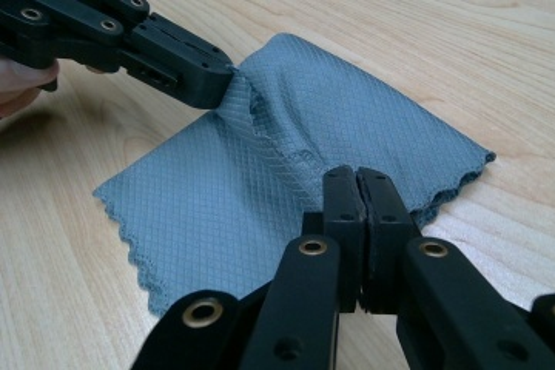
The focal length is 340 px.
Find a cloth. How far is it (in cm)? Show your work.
Location: (207, 202)
Opposite edges: (149, 303), (394, 91)
Apparent size = √((394 - 149)² + (303 - 91)²) = 324 px
Actual size ≈ 13.1 cm
Distance = focal length · actual size / apparent size = 340 · 13.1 / 324 = 13.7 cm
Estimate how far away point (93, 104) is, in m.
0.208
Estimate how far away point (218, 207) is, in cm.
14.4
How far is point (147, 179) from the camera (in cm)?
16.2
